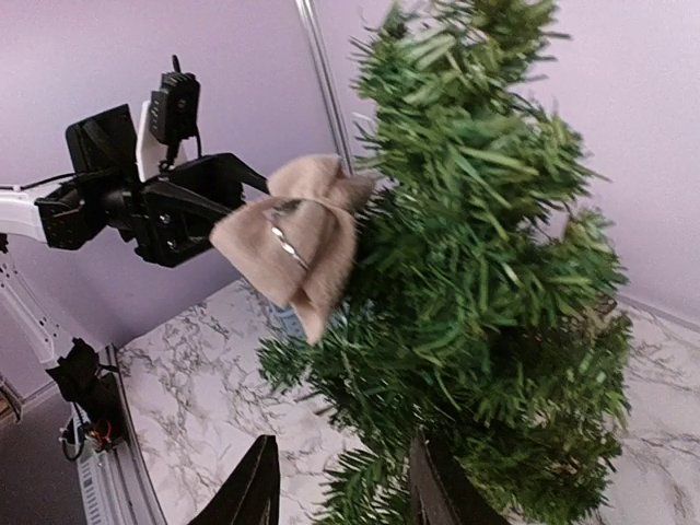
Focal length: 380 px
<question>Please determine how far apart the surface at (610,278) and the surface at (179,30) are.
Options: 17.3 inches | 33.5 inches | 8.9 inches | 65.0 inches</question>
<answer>33.5 inches</answer>
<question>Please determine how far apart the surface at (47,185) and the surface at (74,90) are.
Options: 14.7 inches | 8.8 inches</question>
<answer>14.7 inches</answer>
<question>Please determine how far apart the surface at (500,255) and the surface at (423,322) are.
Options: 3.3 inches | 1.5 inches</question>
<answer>1.5 inches</answer>
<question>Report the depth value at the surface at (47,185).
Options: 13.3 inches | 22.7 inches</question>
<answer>13.3 inches</answer>
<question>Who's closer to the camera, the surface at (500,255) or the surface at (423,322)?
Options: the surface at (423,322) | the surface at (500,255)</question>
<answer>the surface at (500,255)</answer>
